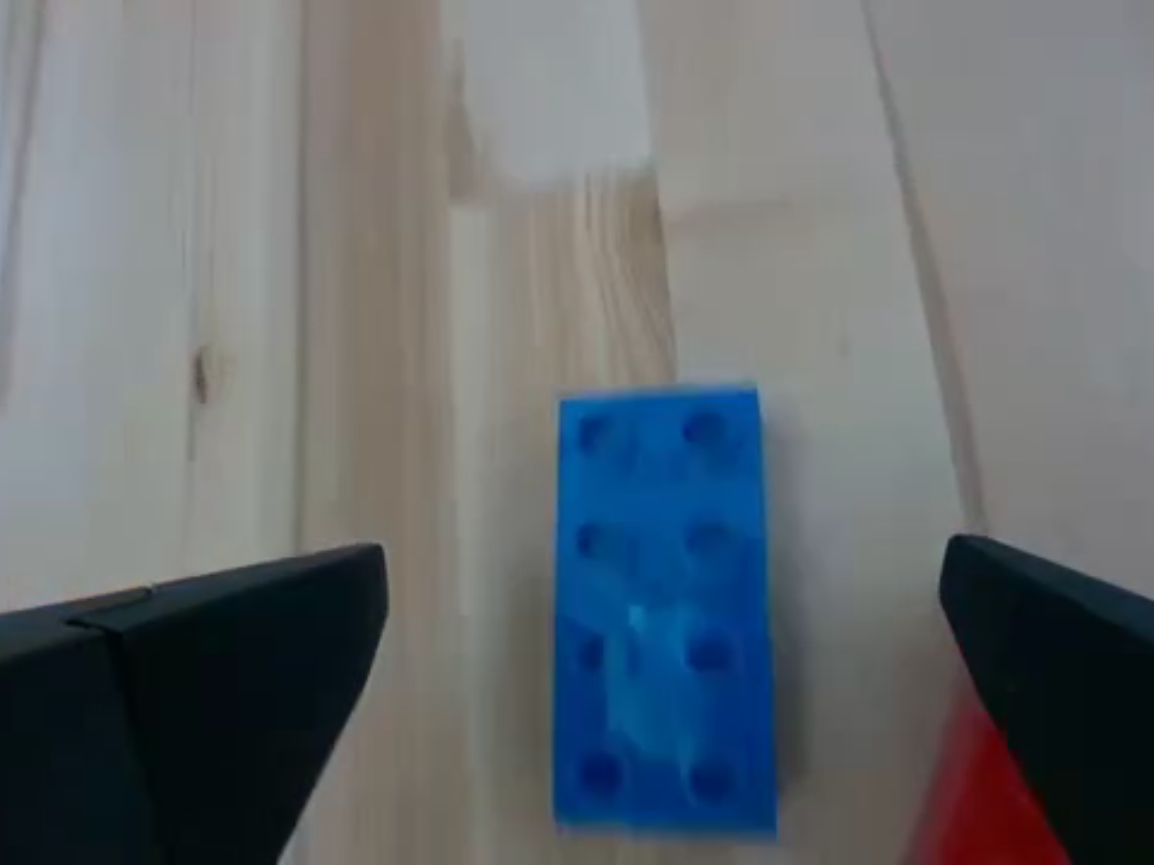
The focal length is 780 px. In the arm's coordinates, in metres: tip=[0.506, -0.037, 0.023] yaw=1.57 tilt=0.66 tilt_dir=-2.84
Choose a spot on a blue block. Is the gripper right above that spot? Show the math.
Blue block: at (659, 599)
Going straight down, the gripper lands at: (668, 577)
Gap right in the image ≈ -0.001 m
Gap up in the image ≈ -0.003 m
Image right, in the arm's axes = (cos(yaw), sin(yaw)) = (cos(1.57), sin(1.57)) = (0.001, 1.000)
Image up, in the arm's axes = (-sin(yaw), cos(yaw)) = (-1.000, 0.001)
Move = gap right × image right + gap up × image up = -0.001 × (0.001, 1.000) + (-0.003) × (-1.000, 0.001) = (0.003, -0.001) m
Target = tip + move = (0.506, -0.037) + (0.003, -0.001) = (0.509, -0.038) m
Length of the move = √(0.003² + (-0.001)²) = 0.003 m
Lined up (within 0.02 m)? 0.003 < 0.02, so yes
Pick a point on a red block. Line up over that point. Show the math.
Red block: at (991, 782)
Going straight down, the gripper lands at: (668, 577)
Gap right in the image ≈ 0.044 m
Gap up in the image ≈ -0.030 m
Image right, in the arm's axes = (cos(yaw), sin(yaw)) = (cos(1.57), sin(1.57)) = (0.001, 1.000)
Image up, in the arm's axes = (-sin(yaw), cos(yaw)) = (-1.000, 0.001)
Move = gap right × image right + gap up × image up = 0.044 × (0.001, 1.000) + (-0.030) × (-1.000, 0.001) = (0.030, 0.044) m
Target = tip + move = (0.506, -0.037) + (0.030, 0.044) = (0.536, 0.007) m
Length of the move = √(0.030² + 0.044²) = 0.053 m
Lined up before the move (within 0.02 m)? 0.053 ≥ 0.02, so no
